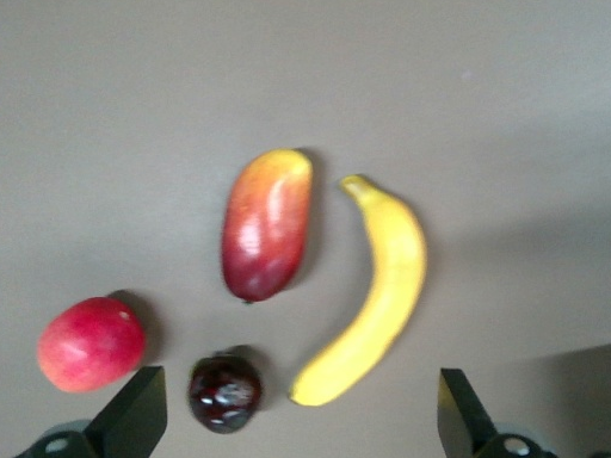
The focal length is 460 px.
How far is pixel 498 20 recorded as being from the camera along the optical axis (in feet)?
1.099

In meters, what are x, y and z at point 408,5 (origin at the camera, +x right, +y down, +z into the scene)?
(0.080, -0.173, 0.348)

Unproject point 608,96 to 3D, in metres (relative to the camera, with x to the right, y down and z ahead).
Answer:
(0.223, -0.098, 0.324)

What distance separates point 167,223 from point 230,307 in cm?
9.3

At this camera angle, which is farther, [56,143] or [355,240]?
[56,143]

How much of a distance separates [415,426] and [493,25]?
327 millimetres

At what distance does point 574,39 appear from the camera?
32.5 cm

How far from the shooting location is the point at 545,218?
34.4cm

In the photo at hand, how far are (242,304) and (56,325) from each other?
149 mm

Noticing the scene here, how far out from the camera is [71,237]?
1.441 feet

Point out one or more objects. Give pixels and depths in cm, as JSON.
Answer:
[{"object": "oblong red-and-yellow fruit", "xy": [266, 226], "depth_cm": 33.8}, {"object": "plain pinkish-red round fruit", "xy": [91, 344], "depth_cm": 37.7}, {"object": "small dark round fruit", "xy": [227, 394], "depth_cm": 36.9}]

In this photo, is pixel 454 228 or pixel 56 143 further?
pixel 56 143

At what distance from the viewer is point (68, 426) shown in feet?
1.526

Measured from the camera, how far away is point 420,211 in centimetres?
36.5

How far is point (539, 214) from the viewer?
13.56 inches

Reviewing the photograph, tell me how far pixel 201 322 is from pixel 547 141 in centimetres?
32.4

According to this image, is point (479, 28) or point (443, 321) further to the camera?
point (443, 321)

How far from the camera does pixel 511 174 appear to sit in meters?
0.346
